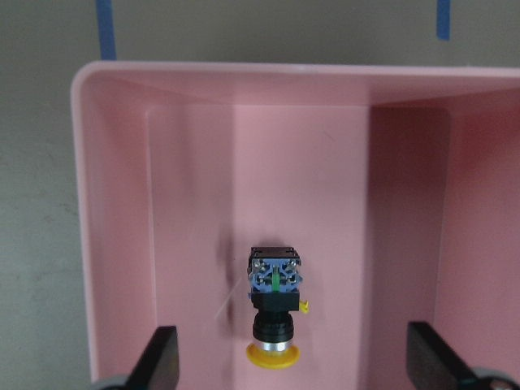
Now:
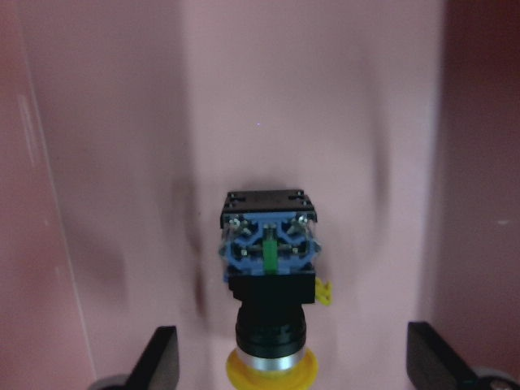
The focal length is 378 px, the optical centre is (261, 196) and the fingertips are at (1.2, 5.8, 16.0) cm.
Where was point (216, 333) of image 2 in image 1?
[238, 337]
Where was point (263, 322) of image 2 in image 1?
[270, 321]
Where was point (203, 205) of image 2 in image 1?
[237, 254]
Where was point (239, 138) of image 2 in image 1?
[259, 218]
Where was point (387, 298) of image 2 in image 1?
[342, 314]
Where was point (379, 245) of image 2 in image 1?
[336, 282]
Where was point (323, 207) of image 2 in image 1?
[304, 257]
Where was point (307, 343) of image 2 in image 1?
[294, 340]
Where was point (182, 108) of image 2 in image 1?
[230, 201]
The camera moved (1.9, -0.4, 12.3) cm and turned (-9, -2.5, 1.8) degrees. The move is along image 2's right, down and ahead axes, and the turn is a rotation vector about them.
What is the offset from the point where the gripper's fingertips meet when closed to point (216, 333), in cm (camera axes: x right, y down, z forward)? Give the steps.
Match in image 1: (238, 337)
Lens distortion: small
Without the rotation = (238, 337) rotated by (9, 2.5, -1.8) degrees = (259, 273)
Parallax in y = 273 − 333 = -60 px
Pixels from centre = 273 − 196 = 77 px
Depth = (focal length × move down − pixels from centre × move ahead) ÷ parallax = (378 × (-0.4) − 77 × 12.3) ÷ (-60) = (-151.2 − 947.1) ÷ (-60) = -1098.3 ÷ (-60) = 18.3 cm
Right of the camera = (x − centre x) × depth ÷ focal length = (216 − 261) × 18.3 ÷ 378 = -2.2 cm
Down from the camera = (y − centre y) × depth ÷ focal length = (333 − 196) × 18.3 ÷ 378 = 6.6 cm
Offset = (right, down, depth) − fingertips = (-2.2, 6.6, 18.3) − (1.2, 5.8, 16.0) = (-3.4, 0.8, 2.3) cm
Between the fingers? no
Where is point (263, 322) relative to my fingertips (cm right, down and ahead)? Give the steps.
Match in image 1: (270, 321)
Lens distortion: small
Without the rotation = (270, 321) rotated by (9, 2.5, -1.8) degrees = (289, 258)
Parallax in y = 258 − 322 = -64 px
Pixels from centre = 258 − 196 = 62 px
Depth = (focal length × move down − pixels from centre × move ahead) ÷ parallax = (378 × (-0.4) − 62 × 12.3) ÷ (-64) = (-151.2 − 762.6) ÷ (-64) = -913.8 ÷ (-64) = 14.3 cm
Right of the camera = (x − centre x) × depth ÷ focal length = (263 − 261) × 14.3 ÷ 378 = 0.1 cm
Down from the camera = (y − centre y) × depth ÷ focal length = (322 − 196) × 14.3 ÷ 378 = 4.8 cm
Offset = (right, down, depth) − fingertips = (0.1, 4.8, 14.3) − (1.2, 5.8, 16.0) = (-1.1, -1.0, -1.7) cm
Between the fingers? maybe
